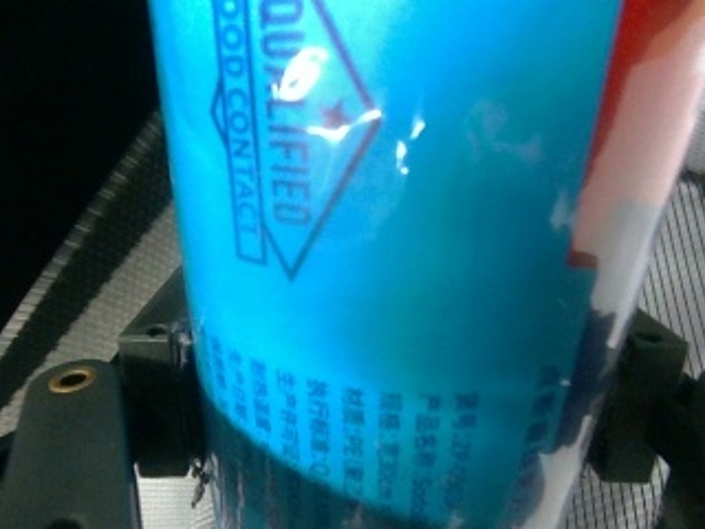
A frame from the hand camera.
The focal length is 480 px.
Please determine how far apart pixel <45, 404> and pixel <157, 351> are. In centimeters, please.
1.6 centimeters.
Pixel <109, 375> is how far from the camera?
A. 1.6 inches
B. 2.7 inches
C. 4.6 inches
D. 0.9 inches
B. 2.7 inches
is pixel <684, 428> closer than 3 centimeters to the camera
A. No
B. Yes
A. No
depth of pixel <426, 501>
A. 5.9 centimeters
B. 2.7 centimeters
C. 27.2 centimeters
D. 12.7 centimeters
A. 5.9 centimeters
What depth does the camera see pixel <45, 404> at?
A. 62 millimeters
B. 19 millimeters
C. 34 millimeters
A. 62 millimeters
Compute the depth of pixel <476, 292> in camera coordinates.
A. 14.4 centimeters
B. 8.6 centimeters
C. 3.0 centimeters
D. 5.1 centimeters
D. 5.1 centimeters
